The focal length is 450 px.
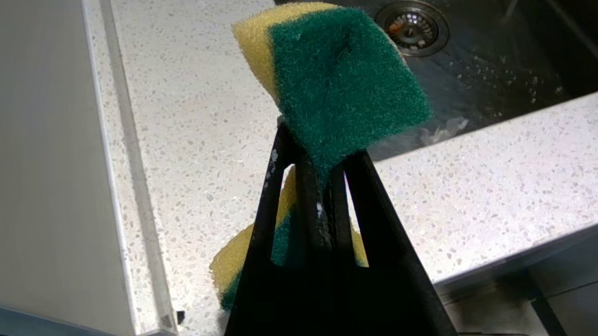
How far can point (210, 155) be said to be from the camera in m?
0.38

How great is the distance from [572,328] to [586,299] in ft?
0.38

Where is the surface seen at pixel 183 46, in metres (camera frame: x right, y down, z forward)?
(-0.111, -0.116, 0.416)

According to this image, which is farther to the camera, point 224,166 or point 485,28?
point 485,28

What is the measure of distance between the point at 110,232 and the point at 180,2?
26.0 centimetres

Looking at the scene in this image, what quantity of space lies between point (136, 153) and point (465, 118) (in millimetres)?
477

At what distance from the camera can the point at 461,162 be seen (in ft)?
1.23

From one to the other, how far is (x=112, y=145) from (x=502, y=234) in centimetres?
29.8

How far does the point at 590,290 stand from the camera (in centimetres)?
90.6

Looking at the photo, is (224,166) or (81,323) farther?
(224,166)

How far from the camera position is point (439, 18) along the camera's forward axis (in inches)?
28.66

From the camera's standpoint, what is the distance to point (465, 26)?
0.72 metres

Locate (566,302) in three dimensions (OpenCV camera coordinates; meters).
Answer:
(0.566, 0.283, 0.984)

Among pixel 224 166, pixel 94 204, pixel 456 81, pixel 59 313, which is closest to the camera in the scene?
pixel 59 313

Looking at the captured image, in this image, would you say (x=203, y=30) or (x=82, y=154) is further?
(x=203, y=30)

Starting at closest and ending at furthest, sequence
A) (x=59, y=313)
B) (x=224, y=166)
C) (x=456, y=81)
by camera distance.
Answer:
(x=59, y=313)
(x=224, y=166)
(x=456, y=81)

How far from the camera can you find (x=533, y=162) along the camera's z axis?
0.38 meters

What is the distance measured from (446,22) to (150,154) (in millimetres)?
554

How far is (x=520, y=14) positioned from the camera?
73.3cm

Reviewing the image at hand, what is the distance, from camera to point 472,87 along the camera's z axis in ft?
2.22

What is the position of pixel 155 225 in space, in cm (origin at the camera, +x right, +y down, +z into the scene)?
(-11.3, 4.5, 34.8)

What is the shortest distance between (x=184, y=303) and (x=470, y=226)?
8.58 inches

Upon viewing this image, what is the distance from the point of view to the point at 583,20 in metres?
0.65
